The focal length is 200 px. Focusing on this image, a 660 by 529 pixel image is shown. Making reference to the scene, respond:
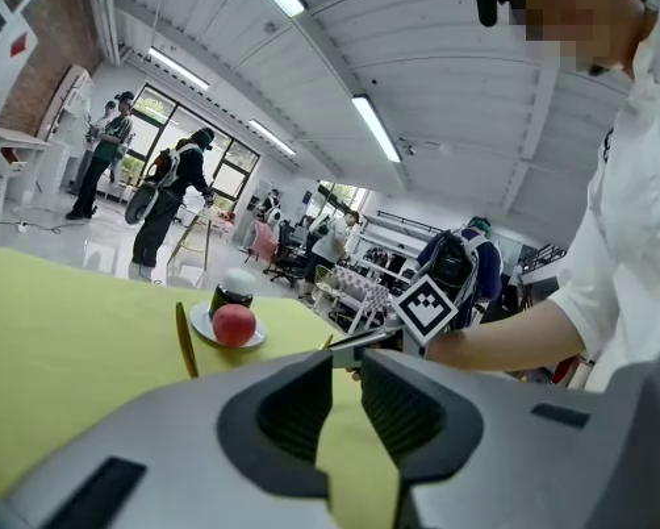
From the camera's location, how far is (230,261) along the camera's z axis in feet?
10.64

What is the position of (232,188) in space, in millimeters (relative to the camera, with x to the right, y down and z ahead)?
(-2330, -1755, 4289)

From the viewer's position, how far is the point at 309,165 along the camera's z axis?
4.19 meters

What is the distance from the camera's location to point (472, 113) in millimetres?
1327

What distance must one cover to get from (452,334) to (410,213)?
3879mm

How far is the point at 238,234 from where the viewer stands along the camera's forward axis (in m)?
4.35

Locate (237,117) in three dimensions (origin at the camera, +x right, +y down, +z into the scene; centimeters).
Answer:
(-201.5, -306.3, 342.3)

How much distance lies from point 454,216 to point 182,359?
13.219ft

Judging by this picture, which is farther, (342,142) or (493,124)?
(342,142)

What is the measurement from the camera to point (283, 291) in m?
3.02

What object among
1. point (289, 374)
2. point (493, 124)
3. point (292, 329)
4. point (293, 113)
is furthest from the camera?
point (293, 113)

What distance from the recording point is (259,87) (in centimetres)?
221.7

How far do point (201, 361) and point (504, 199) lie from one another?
3572 mm

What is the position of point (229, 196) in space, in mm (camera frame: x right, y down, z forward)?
(-2394, -1572, 4319)

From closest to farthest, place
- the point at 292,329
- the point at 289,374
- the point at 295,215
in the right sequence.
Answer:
the point at 289,374 < the point at 292,329 < the point at 295,215

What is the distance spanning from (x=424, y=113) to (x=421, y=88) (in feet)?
1.14

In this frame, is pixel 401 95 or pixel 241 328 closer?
pixel 241 328

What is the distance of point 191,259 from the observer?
2.56 meters

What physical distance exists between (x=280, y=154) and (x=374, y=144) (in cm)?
250.1

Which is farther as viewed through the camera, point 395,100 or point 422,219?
point 422,219

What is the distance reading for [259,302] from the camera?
1.765 feet

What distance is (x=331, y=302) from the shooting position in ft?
10.07

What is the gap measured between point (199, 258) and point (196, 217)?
35.15 inches
